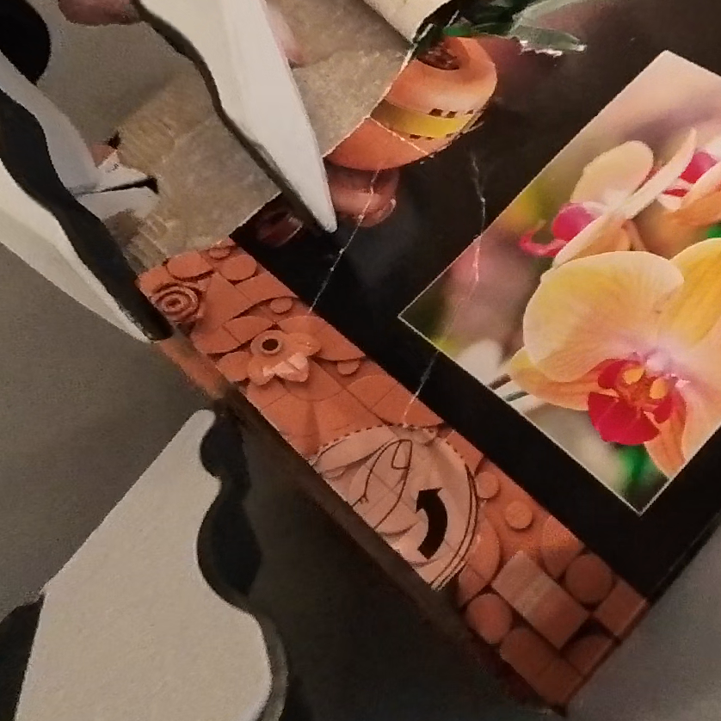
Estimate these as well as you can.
Prompt: the depth at the brown patterned strip at 432,510?
[A] 25.4 centimeters
[B] 17.5 centimeters
[C] 12.0 centimeters
[D] 8.3 centimeters
Response: [C]

Prompt: Tell me how far into the scene pixel 627,182 sits, measured from the camera.
[A] 13.8 centimeters
[B] 5.5 centimeters
[C] 21.9 centimeters
[D] 8.7 centimeters
Response: [A]

Prompt: Which would the camera see as farther away: pixel 224,275 or pixel 706,506?
[A] pixel 224,275
[B] pixel 706,506
Response: [A]

Prompt: Looking from the camera, how much further away is pixel 156,435 than pixel 694,278?
[A] 11.7 centimeters
[B] 3.1 centimeters
[C] 22.9 centimeters
[D] 6.0 centimeters
Response: [A]

